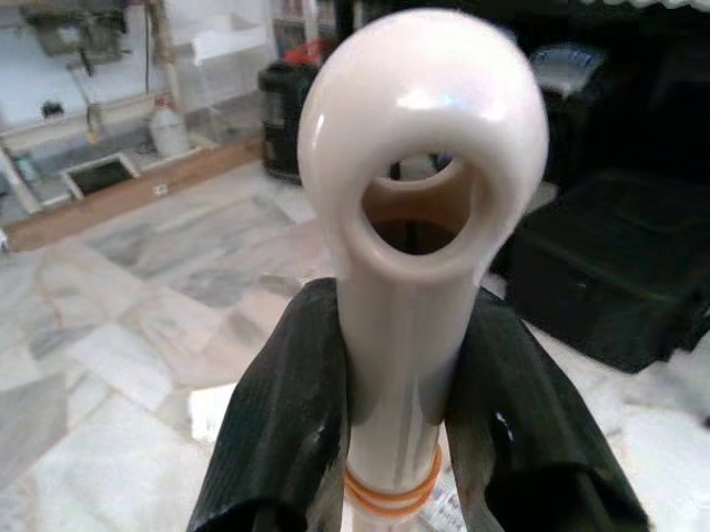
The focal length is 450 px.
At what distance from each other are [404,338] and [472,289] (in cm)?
1.2

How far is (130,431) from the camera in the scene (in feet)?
3.111

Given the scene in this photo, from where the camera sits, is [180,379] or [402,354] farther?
[180,379]

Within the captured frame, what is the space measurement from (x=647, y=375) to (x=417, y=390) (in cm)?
109.8

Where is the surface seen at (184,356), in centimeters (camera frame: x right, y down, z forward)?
(-42.5, 22.4, 109.9)

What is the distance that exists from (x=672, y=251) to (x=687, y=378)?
0.912 ft

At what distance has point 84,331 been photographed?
119.2cm

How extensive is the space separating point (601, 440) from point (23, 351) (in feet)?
4.642

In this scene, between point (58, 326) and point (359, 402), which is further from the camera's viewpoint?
point (58, 326)

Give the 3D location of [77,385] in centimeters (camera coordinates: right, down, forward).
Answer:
(-65.8, 28.2, 105.1)

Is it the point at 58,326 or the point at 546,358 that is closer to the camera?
the point at 546,358

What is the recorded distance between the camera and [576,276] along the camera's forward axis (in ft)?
3.061

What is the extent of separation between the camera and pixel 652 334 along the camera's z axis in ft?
2.962

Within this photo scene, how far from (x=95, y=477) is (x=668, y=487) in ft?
3.486

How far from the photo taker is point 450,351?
70 millimetres

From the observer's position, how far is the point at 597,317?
3.099 feet

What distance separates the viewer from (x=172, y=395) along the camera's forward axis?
39.87 inches

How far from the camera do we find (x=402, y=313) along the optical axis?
0.063 meters

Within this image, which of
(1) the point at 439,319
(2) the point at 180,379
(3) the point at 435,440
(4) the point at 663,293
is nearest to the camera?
(1) the point at 439,319

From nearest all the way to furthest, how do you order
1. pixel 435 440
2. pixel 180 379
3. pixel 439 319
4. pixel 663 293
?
pixel 439 319, pixel 435 440, pixel 663 293, pixel 180 379

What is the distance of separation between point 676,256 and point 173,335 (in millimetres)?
1153

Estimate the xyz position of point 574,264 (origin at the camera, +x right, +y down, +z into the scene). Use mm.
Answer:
(437, 0, 922)

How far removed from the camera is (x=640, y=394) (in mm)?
932
